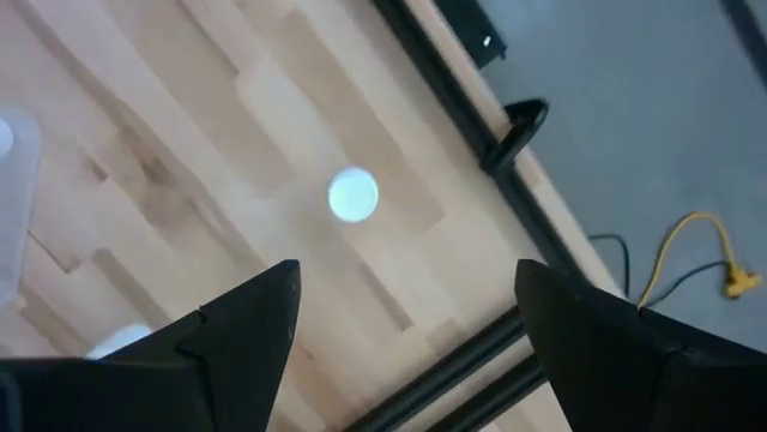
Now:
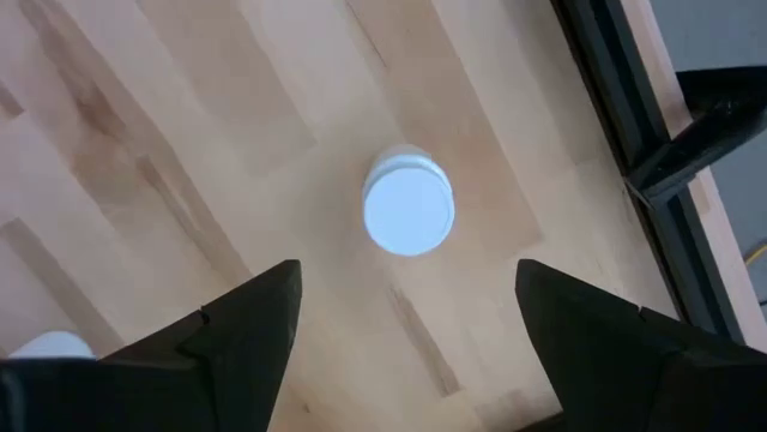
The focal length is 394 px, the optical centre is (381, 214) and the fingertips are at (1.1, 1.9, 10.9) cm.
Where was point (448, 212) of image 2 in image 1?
[373, 195]
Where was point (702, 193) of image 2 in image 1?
[531, 172]
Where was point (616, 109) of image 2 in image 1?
[465, 128]
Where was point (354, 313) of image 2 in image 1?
[334, 281]
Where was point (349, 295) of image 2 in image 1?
[329, 269]
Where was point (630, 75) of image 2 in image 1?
[466, 105]
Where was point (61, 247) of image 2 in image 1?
[134, 264]
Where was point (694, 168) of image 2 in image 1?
[515, 153]
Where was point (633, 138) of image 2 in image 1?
[479, 143]
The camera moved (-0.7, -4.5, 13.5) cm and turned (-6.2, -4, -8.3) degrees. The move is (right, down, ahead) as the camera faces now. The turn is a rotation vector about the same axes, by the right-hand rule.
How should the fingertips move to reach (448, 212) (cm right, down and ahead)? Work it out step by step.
Match in image 1: (373, 195)
Lens distortion: small
Without the rotation = (373, 195) rotated by (6.2, 4, 8.3) degrees = (406, 153)
Parallax in y = 153 − 212 = -59 px
Pixels from centre = 153 − 214 = -61 px
Depth = (focal length × move down − pixels from centre × move ahead) ÷ parallax = (394 × (-4.5) − (-61) × 13.5) ÷ (-59) = (-1773 − (-823.5)) ÷ (-59) = -949.5 ÷ (-59) = 16.1 cm
Right of the camera = (x − centre x) × depth ÷ focal length = (448 − 381) × 16.1 ÷ 394 = 2.7 cm
Down from the camera = (y − centre y) × depth ÷ focal length = (212 − 214) × 16.1 ÷ 394 = -0.1 cm
From the fingertips = (right, down, depth) − fingertips = (2.7, -0.1, 16.1) − (1.1, 1.9, 10.9) = (1.6, -2.0, 5.2) cm
Would closing now pinch that exact spot? no
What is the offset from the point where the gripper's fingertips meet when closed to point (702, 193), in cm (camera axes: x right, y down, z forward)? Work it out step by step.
Match in image 1: (531, 172)
Lens distortion: small
Without the rotation = (531, 172) rotated by (6.2, 4, 8.3) degrees = (574, 152)
Parallax in x = 574 − 702 = -128 px
Pixels from centre = 574 − 381 = 193 px
Depth = (focal length × move right − pixels from centre × move ahead) ÷ parallax = (394 × (-0.7) − 193 × 13.5) ÷ (-128) = (-275.8 − 2605.5) ÷ (-128) = -2881.3 ÷ (-128) = 22.5 cm
Right of the camera ≈ 18.6 cm
Down from the camera ≈ -1.2 cm
From the fingertips = (right, down, depth) − fingertips = (18.6, -1.2, 22.5) − (1.1, 1.9, 10.9) = (17.5, -3.1, 11.6) cm
Would closing now pinch that exact spot? no
